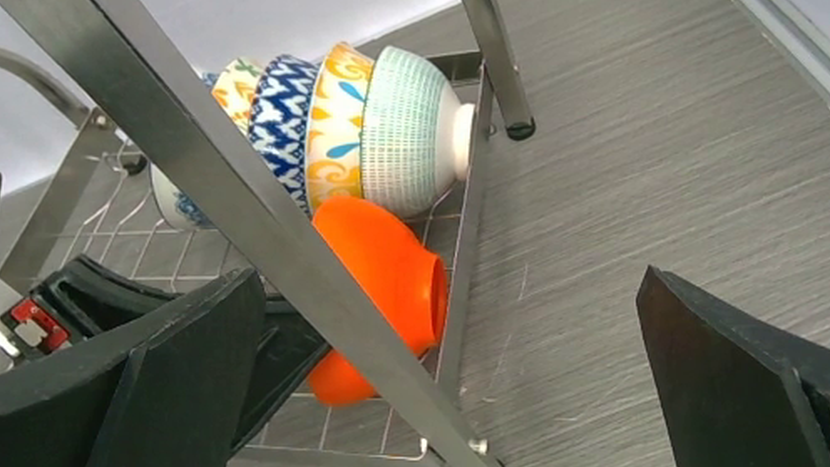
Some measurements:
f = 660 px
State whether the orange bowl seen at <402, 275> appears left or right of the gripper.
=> I'd say left.
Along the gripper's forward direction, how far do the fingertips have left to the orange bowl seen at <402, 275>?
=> 10.0 cm from the fingertips.
